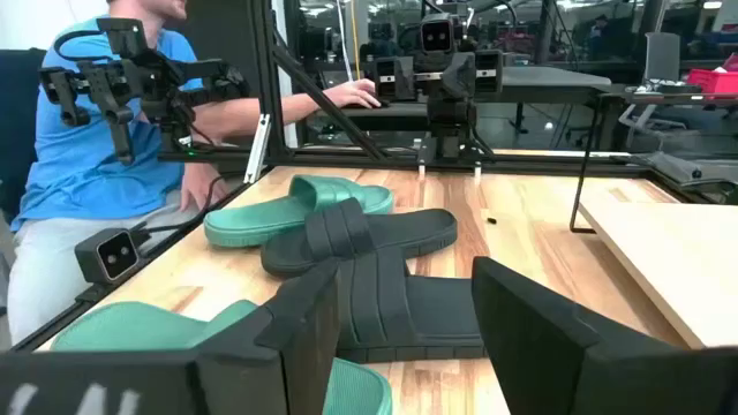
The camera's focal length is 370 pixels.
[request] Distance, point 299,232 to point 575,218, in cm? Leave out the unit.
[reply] 37.0
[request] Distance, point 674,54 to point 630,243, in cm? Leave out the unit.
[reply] 370.5
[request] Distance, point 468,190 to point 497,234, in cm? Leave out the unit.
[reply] 16.1
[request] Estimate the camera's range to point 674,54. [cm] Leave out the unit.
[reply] 306.7
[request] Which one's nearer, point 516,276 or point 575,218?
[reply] point 516,276
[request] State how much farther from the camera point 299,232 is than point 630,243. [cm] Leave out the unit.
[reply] 7.6
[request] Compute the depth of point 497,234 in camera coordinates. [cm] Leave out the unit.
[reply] 50.5
